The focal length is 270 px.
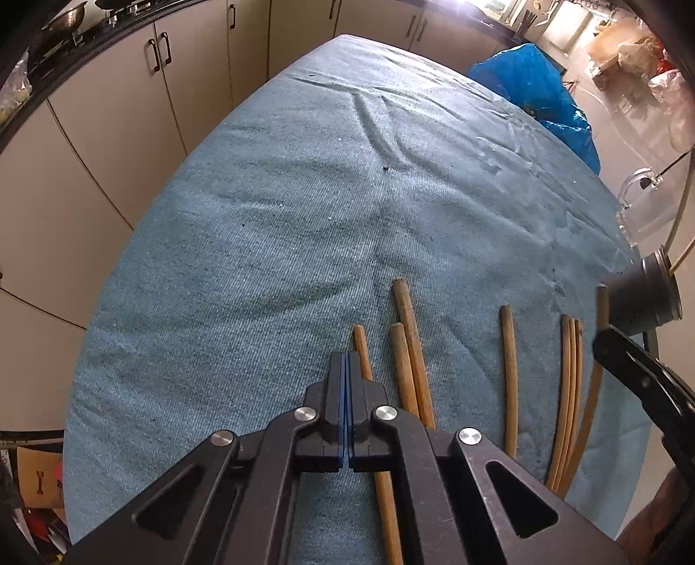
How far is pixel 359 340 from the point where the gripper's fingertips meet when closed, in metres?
0.01

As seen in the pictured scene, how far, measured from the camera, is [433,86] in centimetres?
25.6

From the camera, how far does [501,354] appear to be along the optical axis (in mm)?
147

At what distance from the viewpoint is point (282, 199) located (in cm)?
15.2

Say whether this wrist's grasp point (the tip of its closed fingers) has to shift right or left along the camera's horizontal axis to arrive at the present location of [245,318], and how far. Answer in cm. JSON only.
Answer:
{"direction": "left", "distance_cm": 4.9}

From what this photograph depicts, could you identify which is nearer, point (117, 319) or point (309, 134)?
point (117, 319)

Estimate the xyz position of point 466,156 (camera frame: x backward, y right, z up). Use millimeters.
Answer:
(-207, 113, 125)

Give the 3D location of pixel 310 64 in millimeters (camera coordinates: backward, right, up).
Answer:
(-223, -40, 261)

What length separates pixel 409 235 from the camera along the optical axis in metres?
0.16

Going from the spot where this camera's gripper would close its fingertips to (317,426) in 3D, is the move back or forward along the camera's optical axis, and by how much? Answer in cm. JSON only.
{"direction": "back", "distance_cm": 5.3}

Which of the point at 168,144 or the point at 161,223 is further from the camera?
the point at 168,144

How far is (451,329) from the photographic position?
14.5 centimetres

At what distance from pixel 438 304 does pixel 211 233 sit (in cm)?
13.6

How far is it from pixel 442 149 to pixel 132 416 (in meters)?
0.29

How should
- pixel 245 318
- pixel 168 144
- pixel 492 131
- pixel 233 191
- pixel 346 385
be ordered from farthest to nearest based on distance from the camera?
1. pixel 168 144
2. pixel 492 131
3. pixel 233 191
4. pixel 245 318
5. pixel 346 385

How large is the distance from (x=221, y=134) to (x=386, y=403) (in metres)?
0.21

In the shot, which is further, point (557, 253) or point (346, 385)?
point (557, 253)

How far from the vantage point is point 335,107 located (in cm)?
19.5

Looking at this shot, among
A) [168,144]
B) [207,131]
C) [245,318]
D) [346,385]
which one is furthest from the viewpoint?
[207,131]

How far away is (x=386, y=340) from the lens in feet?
0.45

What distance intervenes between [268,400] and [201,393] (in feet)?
0.11

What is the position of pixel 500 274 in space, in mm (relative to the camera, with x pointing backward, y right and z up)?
(-167, 110, 11)

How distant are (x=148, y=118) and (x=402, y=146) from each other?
0.89 metres

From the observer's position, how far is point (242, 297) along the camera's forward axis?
12.7 cm

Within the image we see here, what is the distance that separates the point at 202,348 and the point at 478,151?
0.28 m

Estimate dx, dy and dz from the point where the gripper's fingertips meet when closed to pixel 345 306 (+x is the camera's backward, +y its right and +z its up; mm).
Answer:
(-7, 0, 27)

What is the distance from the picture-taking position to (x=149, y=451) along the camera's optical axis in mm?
89
